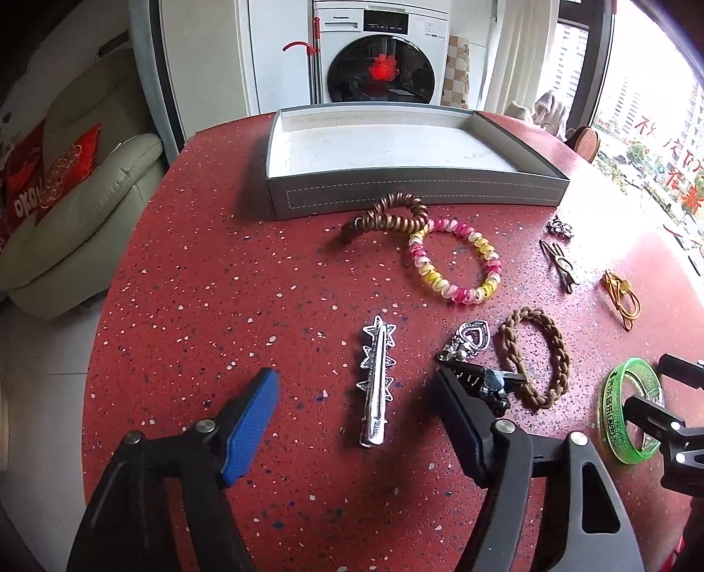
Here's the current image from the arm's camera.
camera-to-silver star hair clip seen at (376,379) distance: 4.6 in
distance from camera to the spot at (145,381): 4.8 in
true distance the red speckled table seen at (185,273) to the spot at (354,274): 4.8 in
